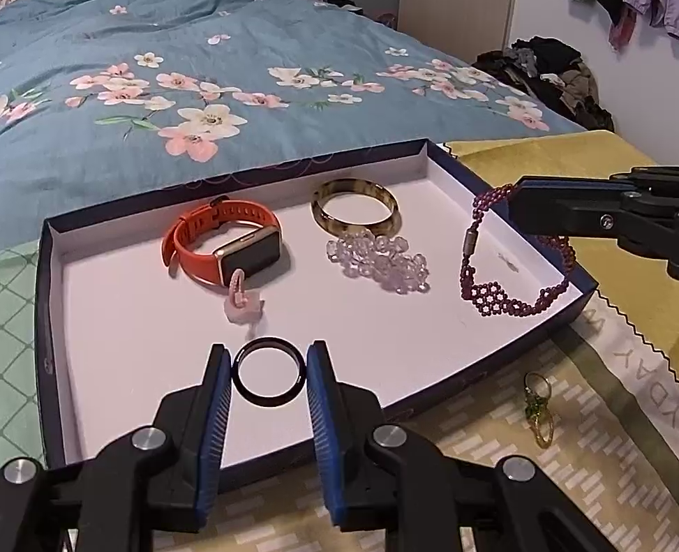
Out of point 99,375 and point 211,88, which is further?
point 211,88

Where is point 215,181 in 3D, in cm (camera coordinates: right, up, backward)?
(-8.2, 6.3, -27.2)

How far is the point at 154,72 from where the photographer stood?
2.235ft

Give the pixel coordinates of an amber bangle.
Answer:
(356, 209)

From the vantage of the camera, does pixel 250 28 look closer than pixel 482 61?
Yes

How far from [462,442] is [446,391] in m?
0.028

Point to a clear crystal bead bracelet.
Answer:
[379,263]

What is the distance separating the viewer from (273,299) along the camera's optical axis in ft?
0.789

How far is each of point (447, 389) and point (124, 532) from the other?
162mm

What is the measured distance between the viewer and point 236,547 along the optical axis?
0.144 meters

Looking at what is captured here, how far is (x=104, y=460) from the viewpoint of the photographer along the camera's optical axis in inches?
2.61

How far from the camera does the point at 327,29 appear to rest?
1.070 meters

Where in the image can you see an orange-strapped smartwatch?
[224, 245]

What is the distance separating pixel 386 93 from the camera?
0.724 metres

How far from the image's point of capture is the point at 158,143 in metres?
0.454

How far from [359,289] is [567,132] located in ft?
2.255

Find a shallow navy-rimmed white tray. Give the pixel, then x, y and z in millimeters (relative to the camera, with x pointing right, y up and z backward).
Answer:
(42, 300), at (-152, -15, -185)

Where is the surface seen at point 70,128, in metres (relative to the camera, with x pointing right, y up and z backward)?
(-0.340, 0.189, -0.450)

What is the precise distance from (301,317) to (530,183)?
137 millimetres

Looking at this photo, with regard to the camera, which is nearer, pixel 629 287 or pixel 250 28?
pixel 629 287

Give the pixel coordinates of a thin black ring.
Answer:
(267, 371)

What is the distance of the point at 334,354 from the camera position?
0.721 feet

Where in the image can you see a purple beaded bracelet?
(513,279)
